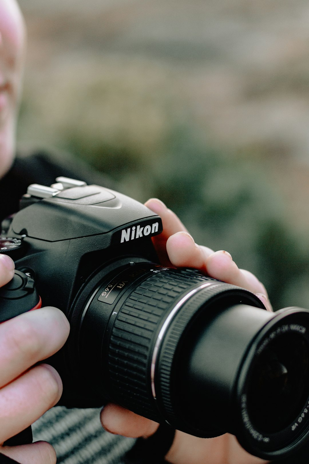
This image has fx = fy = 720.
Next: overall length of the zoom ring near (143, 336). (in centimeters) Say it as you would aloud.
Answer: six centimetres
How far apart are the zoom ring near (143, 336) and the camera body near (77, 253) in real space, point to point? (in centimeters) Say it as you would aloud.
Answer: five centimetres
